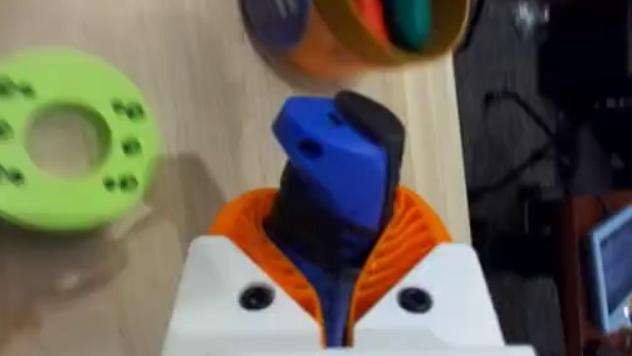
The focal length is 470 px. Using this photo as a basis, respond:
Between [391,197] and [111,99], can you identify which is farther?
[111,99]

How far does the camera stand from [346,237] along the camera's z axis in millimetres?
162

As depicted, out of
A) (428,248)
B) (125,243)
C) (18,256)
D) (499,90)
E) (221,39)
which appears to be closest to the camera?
(428,248)

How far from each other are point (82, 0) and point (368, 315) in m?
0.226

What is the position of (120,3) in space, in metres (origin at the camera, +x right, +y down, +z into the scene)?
(-0.109, -0.098, 0.262)

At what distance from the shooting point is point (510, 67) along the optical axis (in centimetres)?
218.0

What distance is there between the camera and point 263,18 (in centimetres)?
30.1

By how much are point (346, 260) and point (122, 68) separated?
0.176m

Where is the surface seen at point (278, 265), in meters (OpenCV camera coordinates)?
(-0.012, 0.028, 0.150)

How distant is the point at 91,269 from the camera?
0.248m

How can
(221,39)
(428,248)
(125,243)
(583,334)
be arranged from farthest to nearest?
(583,334) > (221,39) > (125,243) > (428,248)

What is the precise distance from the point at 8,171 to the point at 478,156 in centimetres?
194.6

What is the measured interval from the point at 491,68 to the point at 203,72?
6.569 feet

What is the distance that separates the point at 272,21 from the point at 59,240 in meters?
0.175

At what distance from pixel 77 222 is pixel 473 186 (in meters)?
1.879

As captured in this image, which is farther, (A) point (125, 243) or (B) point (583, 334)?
(B) point (583, 334)

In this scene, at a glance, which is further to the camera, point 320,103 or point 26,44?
point 26,44

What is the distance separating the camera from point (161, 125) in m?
0.276

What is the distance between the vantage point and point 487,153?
6.619 ft

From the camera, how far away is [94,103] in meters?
0.231

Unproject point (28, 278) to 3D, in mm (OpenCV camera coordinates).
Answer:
(-138, 48, 228)

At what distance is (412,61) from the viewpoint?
11.12 inches

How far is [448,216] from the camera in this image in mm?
475
